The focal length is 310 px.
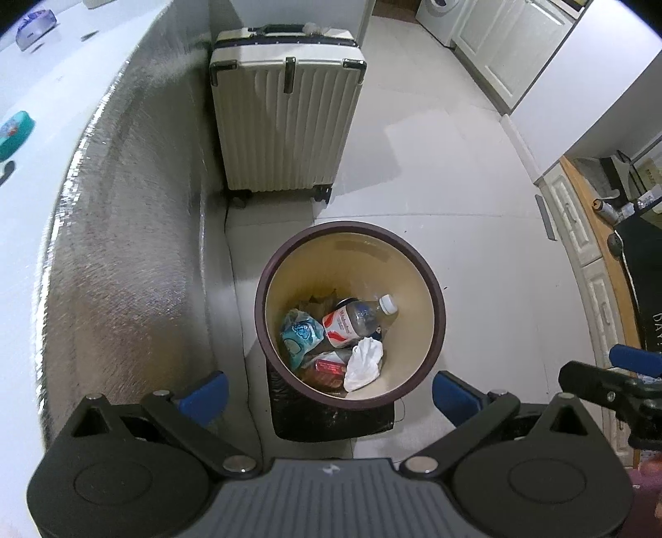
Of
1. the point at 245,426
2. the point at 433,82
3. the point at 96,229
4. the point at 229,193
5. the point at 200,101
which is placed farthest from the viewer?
the point at 433,82

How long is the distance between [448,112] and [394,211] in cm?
80.9

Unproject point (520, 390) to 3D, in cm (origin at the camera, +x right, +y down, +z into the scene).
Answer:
(70.0, 32.5, 94.6)

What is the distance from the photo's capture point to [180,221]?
381 millimetres

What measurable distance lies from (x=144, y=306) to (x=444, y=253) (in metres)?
1.005

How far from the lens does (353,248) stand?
0.461 m

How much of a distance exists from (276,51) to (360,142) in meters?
0.690

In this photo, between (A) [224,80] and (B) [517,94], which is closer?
(A) [224,80]

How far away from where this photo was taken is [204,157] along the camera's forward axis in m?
0.565

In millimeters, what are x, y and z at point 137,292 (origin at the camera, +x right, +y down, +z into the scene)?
(-162, -8, 224)

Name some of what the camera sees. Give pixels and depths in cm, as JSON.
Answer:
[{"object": "crumpled white tissue", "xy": [364, 363], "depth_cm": 49.3}, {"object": "teal wrapper", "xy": [300, 335], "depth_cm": 49.5}, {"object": "trash bin", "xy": [435, 285], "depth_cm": 41.1}, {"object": "red packet", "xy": [330, 366], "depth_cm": 51.4}, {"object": "plastic bottle", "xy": [358, 321], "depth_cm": 51.4}, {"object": "white suitcase", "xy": [286, 123], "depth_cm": 66.7}]

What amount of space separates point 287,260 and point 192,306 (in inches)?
6.08

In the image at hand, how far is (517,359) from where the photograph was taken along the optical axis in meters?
0.977

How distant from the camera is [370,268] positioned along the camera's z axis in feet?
1.629

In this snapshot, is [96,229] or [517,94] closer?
[96,229]

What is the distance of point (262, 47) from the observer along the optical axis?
0.491 m

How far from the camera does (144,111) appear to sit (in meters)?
0.219

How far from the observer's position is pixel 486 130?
131.9 cm
